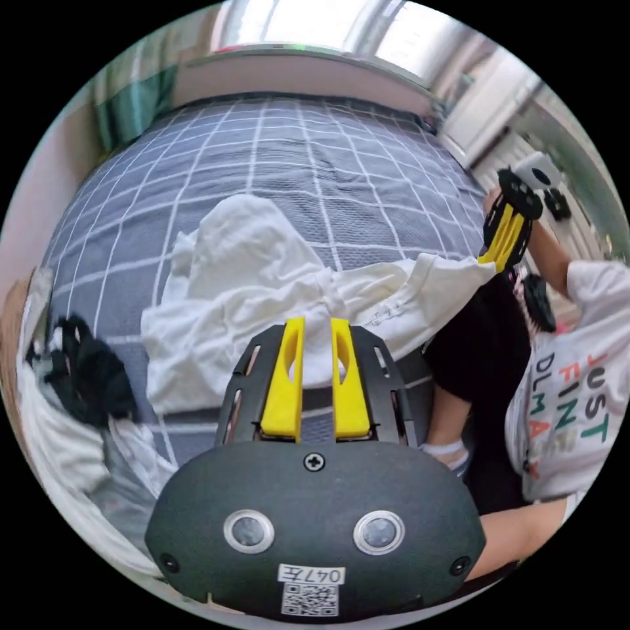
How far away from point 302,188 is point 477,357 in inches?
22.88

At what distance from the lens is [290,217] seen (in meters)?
0.394

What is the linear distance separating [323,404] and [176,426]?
27.8 cm

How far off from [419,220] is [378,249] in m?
0.249

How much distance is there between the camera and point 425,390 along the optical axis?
0.374 m

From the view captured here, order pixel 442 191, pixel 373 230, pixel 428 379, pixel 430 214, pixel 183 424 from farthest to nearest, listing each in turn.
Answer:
pixel 442 191 → pixel 430 214 → pixel 373 230 → pixel 428 379 → pixel 183 424

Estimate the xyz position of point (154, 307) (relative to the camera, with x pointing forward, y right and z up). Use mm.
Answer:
(276, -317, 24)

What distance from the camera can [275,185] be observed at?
41.0 cm

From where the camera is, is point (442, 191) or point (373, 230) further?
point (442, 191)

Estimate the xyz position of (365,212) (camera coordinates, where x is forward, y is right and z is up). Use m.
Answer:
(0.467, 0.138, 0.307)

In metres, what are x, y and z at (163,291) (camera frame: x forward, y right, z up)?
(0.288, -0.305, 0.055)

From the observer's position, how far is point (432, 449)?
0.989 ft

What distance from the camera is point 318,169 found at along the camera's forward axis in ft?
1.560

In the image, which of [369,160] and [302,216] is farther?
[369,160]

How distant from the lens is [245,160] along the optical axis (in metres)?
0.420

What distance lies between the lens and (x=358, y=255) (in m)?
0.415

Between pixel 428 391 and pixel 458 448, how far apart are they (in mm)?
167

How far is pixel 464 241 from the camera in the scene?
0.554 meters

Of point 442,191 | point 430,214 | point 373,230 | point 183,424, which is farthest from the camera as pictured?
point 442,191

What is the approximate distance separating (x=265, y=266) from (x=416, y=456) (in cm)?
34.6

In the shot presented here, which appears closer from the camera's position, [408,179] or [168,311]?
[168,311]

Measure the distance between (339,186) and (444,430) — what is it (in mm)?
705

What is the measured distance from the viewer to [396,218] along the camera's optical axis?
1.591 ft
